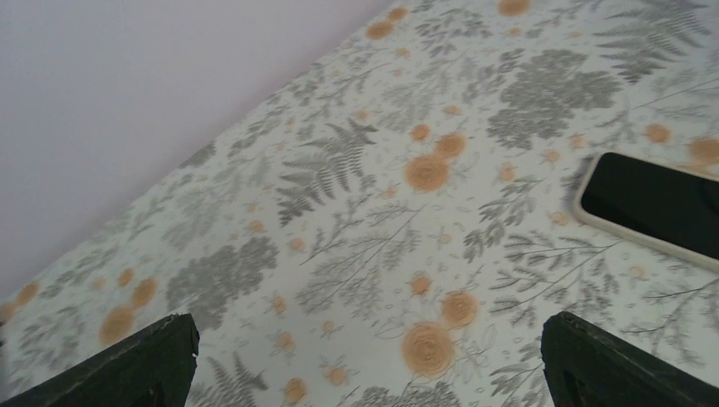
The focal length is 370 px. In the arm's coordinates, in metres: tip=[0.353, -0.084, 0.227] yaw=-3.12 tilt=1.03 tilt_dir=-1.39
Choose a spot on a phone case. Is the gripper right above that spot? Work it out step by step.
Phone case: pixel (702, 260)
Going straight down, the gripper lands at: (446, 403)
Offset right in the image ≈ 0.199 m
Offset up in the image ≈ 0.089 m
Image right, in the arm's axes = (cos(yaw), sin(yaw)) = (cos(-3.12), sin(-3.12)) = (-1.000, -0.022)
Image up, in the arm's axes = (-sin(yaw), cos(yaw)) = (0.022, -1.000)
Move = offset right × image right + offset up × image up = 0.199 × (-1.000, -0.022) + 0.089 × (0.022, -1.000) = (-0.197, -0.093) m
Goal = tip + move = (0.353, -0.084) + (-0.197, -0.093) = (0.156, -0.177) m
Distance to move = √((-0.197)² + (-0.093)²) = 0.218 m
Lined up (within 0.02 m)? 0.218 ≥ 0.02, so no
